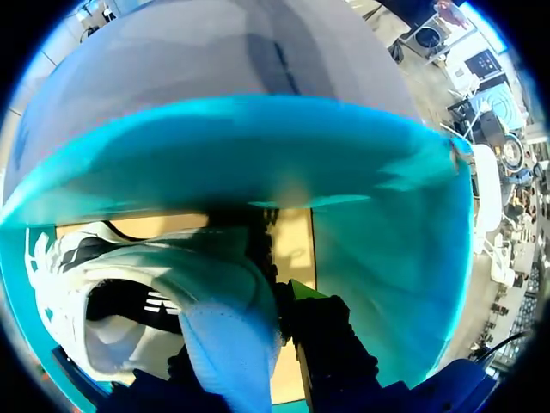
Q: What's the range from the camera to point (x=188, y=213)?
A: 14.4 centimeters
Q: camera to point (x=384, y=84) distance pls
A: 19.6 centimeters
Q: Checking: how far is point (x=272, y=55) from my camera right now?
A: 17.0 centimeters
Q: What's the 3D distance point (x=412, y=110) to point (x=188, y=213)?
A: 35.5 centimeters
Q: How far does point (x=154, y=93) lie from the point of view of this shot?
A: 14.8 centimeters
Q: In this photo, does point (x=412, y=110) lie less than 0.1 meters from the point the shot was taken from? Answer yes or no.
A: no
